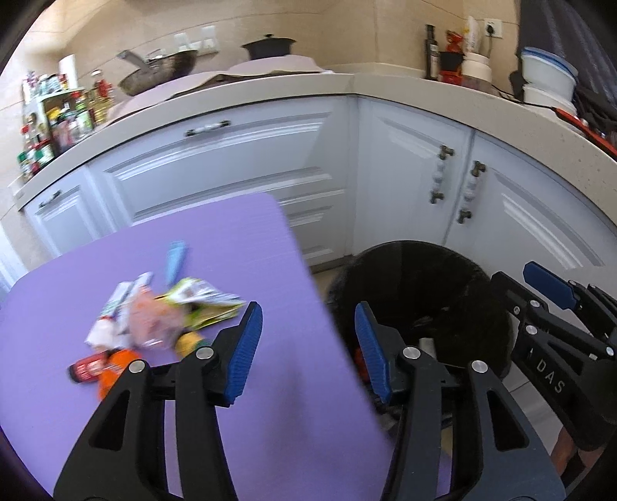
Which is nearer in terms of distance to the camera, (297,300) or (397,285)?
(297,300)

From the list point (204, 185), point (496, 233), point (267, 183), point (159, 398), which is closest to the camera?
point (159, 398)

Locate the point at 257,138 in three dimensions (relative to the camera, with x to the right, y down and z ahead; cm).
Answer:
(-13.8, -29.3, 57.3)

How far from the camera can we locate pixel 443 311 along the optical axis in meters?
0.362

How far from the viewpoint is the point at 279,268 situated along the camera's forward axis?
232 millimetres

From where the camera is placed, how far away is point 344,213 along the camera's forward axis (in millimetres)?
827

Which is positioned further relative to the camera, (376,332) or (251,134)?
(251,134)

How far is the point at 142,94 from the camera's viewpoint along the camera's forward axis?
49.4 centimetres

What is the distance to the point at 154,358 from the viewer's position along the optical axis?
156mm

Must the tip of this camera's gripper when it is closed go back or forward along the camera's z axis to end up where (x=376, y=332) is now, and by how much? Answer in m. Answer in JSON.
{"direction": "back", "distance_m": 0.038}

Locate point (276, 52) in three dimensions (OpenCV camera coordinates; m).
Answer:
(-0.113, -0.677, 0.606)

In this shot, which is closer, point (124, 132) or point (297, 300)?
point (297, 300)

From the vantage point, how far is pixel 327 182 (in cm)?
72.8

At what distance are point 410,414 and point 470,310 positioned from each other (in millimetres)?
358

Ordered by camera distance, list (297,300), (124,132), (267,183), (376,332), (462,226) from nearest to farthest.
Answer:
(376,332)
(297,300)
(462,226)
(124,132)
(267,183)

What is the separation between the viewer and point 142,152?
474 mm

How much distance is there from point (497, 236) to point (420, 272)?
5.92 inches

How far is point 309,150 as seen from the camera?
2.102ft

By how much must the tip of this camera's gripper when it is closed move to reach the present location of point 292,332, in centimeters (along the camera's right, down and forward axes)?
(-1.3, 3.0, 4.8)

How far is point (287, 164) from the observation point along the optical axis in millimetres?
650

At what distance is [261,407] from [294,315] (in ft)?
0.265

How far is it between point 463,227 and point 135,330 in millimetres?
491

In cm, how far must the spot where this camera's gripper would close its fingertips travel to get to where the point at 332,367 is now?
5.7

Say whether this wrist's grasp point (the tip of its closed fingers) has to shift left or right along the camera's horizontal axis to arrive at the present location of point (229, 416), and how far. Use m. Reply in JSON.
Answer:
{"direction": "left", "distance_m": 0.055}

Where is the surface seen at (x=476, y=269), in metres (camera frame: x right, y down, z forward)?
(0.262, 0.032, 0.305)

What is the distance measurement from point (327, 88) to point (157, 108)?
1.424ft

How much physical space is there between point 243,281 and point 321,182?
1.851 feet
